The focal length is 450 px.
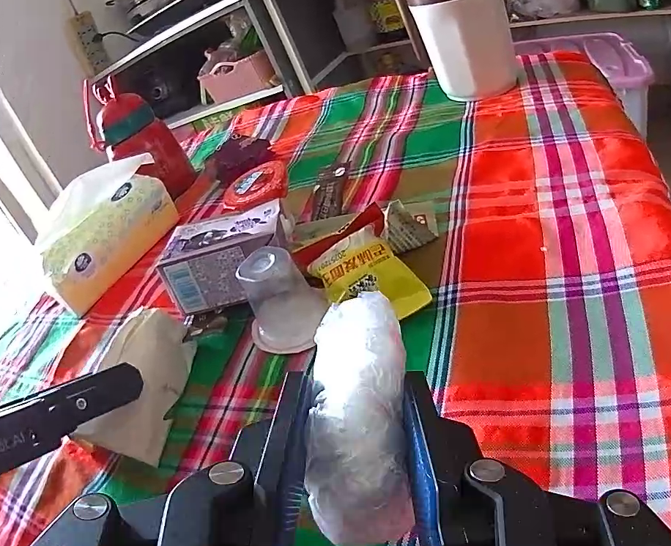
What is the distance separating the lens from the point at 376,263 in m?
0.213

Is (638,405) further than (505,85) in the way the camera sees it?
No

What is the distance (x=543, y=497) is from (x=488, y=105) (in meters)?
0.352

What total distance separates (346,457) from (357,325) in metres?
0.042

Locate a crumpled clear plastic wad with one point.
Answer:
[358, 412]

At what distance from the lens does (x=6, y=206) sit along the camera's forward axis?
1128 millimetres

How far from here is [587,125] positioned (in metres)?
0.273

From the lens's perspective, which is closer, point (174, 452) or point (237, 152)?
point (174, 452)

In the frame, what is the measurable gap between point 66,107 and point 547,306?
149.3 centimetres

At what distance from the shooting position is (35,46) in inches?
41.07

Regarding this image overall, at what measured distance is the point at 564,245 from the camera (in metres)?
0.201

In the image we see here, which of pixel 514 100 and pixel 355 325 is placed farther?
pixel 514 100

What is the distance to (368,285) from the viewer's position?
0.210m

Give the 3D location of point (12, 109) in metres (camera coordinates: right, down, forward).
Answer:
(-0.972, -0.487, 1.030)

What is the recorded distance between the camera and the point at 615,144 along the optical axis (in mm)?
243

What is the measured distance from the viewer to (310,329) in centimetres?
22.4

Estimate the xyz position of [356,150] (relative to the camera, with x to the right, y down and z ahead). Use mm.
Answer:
(17, -102, 366)

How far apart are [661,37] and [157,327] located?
1414 millimetres
